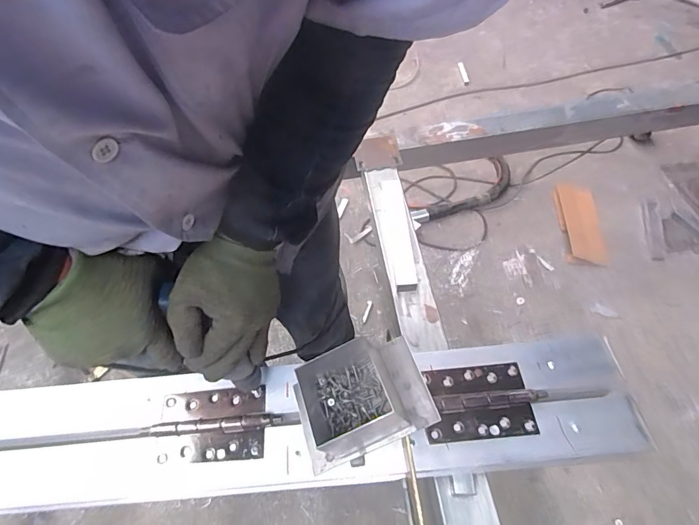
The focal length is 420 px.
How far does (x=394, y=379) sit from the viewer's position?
58.5 centimetres

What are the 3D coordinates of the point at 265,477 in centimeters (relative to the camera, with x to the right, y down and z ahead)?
(-11.3, 28.3, 57.3)

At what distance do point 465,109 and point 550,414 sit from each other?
169.7 cm

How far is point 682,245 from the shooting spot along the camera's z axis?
1.494 meters

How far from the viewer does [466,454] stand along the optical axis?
584 millimetres

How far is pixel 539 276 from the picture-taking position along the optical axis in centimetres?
141.2

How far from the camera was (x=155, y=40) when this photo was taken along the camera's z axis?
0.187m

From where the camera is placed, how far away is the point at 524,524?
3.436ft

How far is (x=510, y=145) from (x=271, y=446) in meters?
0.896

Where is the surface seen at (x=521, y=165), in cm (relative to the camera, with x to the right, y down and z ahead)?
(72.8, -41.5, 178.7)

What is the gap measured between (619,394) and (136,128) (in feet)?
2.229

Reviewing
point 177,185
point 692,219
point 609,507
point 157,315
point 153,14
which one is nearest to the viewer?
point 153,14

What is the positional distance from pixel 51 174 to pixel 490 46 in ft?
8.152

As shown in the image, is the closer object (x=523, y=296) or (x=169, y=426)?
(x=169, y=426)

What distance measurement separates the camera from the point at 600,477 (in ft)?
3.532

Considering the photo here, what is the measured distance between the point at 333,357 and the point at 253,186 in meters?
0.321

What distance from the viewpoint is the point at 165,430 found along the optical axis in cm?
60.7

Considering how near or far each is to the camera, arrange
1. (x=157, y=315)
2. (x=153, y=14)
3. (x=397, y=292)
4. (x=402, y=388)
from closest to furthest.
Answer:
(x=153, y=14), (x=157, y=315), (x=402, y=388), (x=397, y=292)

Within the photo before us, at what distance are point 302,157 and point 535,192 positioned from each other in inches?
57.13

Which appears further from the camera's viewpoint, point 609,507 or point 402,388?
point 609,507

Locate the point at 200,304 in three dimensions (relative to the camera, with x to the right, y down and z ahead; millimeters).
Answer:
(-140, 39, 395)

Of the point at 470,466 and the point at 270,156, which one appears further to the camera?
the point at 470,466

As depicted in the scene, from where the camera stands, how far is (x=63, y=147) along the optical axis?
0.194 metres
